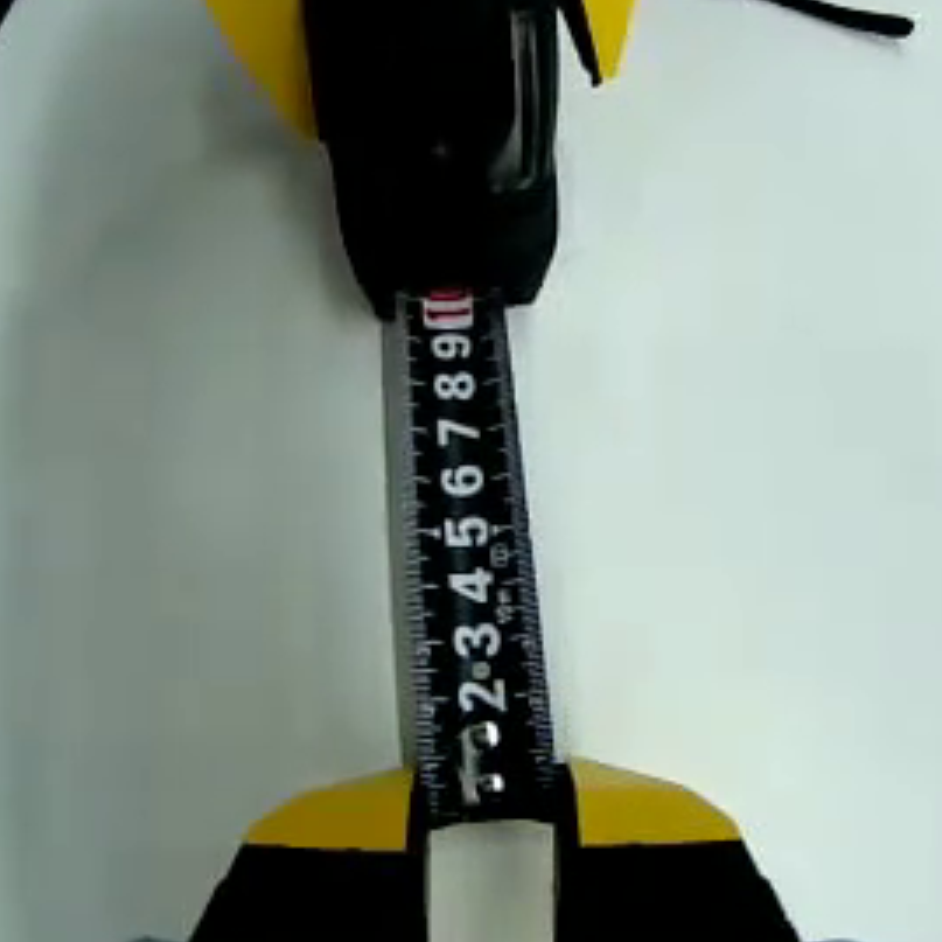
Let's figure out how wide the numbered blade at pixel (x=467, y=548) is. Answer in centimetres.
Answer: About 2.2 cm
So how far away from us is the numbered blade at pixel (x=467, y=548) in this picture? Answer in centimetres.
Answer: About 13.1 cm
